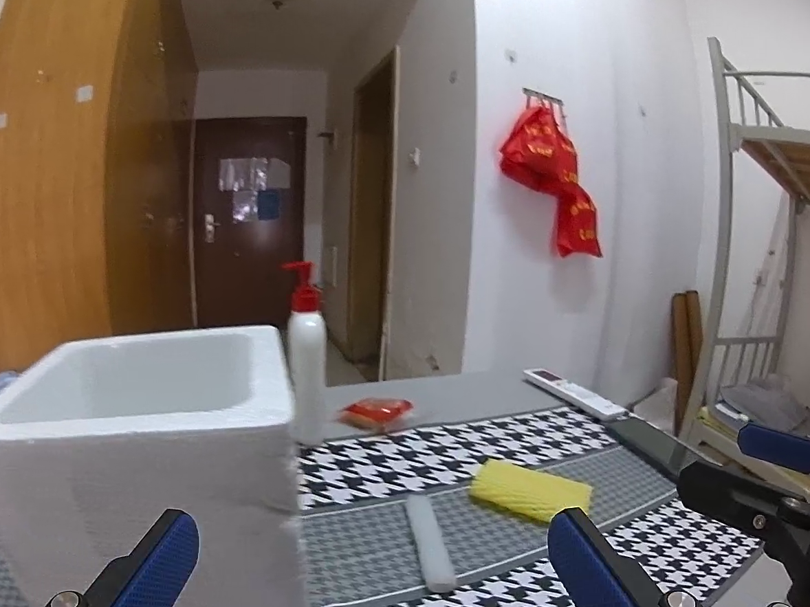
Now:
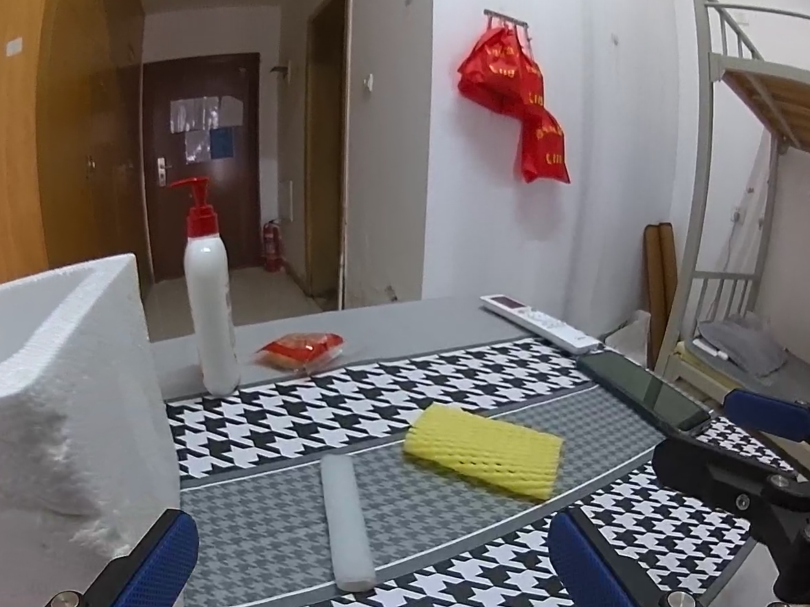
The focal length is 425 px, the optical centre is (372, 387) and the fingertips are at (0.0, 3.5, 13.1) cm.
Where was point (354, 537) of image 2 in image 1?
[437, 554]
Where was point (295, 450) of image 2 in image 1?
[382, 492]
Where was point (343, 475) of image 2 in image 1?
[424, 511]
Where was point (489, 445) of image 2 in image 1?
[536, 490]
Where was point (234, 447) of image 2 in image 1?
[330, 487]
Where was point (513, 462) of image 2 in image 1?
[554, 503]
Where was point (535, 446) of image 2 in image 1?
[571, 492]
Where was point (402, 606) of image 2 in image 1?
[476, 602]
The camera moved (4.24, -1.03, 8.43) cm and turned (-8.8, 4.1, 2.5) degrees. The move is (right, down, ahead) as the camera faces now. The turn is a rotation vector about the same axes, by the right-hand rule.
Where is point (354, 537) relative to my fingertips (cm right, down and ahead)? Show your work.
Match in image 1: (437, 554)
Lens distortion: too large to triangulate
Depth by eye ≈ 23.2 cm
Right of the camera ≈ -1.0 cm
Down from the camera ≈ 8.5 cm
From the fingertips = (right, down, depth) - fingertips = (-1.0, 8.5, 23.2) - (0.0, 3.5, 13.1) = (-1.0, 5.0, 10.1) cm
Between the fingers? no
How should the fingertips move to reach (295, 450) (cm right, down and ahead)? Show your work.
Match in image 1: (382, 492)
Lens distortion: small
Without the rotation = (382, 492) rotated by (8.8, -4.1, -2.5) degrees = (355, 425)
Shift in x = 355 - 295 = 60 px
Pixels from centre = 355 - 372 = -17 px
Depth = (focal length · move right - pixels from centre · move ahead) / shift = (425 · 4.24 - (-17) · 8.43) / 60 = (1802 - (-143.31)) / 60 = 1945.31 / 60 = 32.4 cm
Right of the camera = (x - centre x) · depth / focal length = (295 - 372) · 32.4 / 425 = -5.9 cm
Down from the camera = (y - centre y) · depth / focal length = (450 - 387) · 32.4 / 425 = 4.8 cm
From the fingertips = (right, down, depth) - fingertips = (-5.9, 4.8, 32.4) - (0.0, 3.5, 13.1) = (-5.9, 1.3, 19.3) cm
Between the fingers? no
